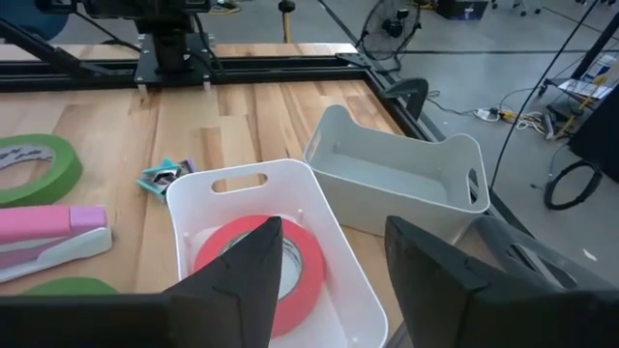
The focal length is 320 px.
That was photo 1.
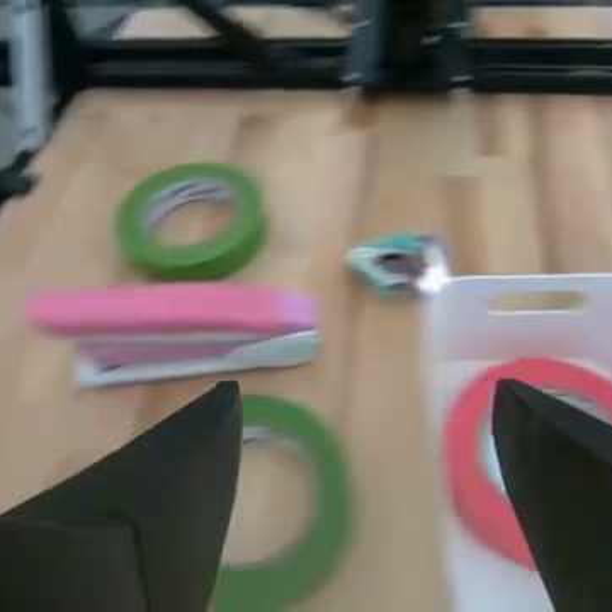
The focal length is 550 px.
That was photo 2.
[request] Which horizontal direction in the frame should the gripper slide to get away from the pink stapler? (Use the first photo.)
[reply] right
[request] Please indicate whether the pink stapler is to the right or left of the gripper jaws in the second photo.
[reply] left
